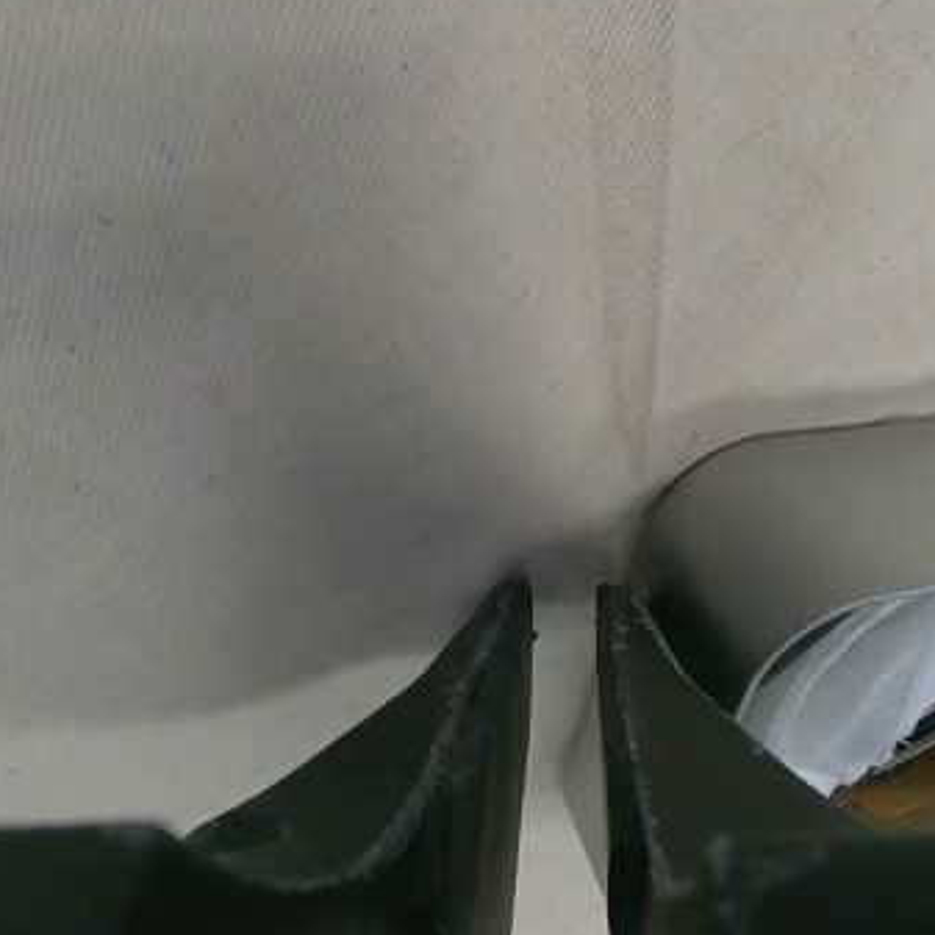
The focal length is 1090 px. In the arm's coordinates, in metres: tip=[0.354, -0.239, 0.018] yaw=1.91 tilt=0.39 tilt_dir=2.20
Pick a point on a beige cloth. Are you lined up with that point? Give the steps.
Beige cloth: pixel (284, 170)
Going straight down, the gripper lands at: (560, 584)
Offset right in the image ≈ -0.024 m
Offset up in the image ≈ 0.069 m
Image right, in the arm's axes = (cos(yaw), sin(yaw)) = (cos(1.91), sin(1.91)) = (-0.333, 0.943)
Image up, in the arm's axes = (-sin(yaw), cos(yaw)) = (-0.943, -0.333)
Move = offset right × image right + offset up × image up = -0.024 × (-0.333, 0.943) + 0.069 × (-0.943, -0.333) = (-0.057, -0.046) m
Goal = tip + move = (0.354, -0.239) + (-0.057, -0.046) = (0.297, -0.285) m
Length of the move = √((-0.057)² + (-0.046)²) = 0.073 m
Lined up (within 0.02 m)? 0.073 ≥ 0.02, so no
